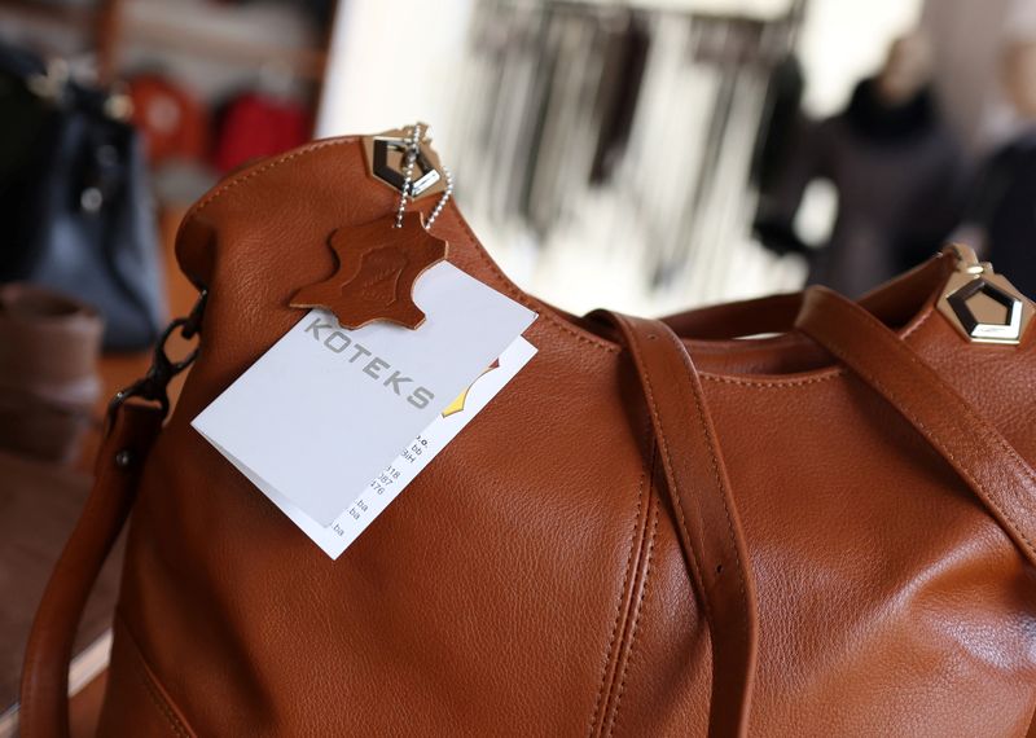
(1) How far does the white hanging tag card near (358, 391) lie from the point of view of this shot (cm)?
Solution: roughly 41.7 centimetres
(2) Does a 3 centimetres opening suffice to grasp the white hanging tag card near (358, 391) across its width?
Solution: no
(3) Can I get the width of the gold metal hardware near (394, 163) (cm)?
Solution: roughly 2.8 centimetres
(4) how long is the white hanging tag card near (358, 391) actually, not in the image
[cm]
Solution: roughly 8.8 centimetres
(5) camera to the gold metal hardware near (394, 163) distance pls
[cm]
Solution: roughly 44.8 centimetres
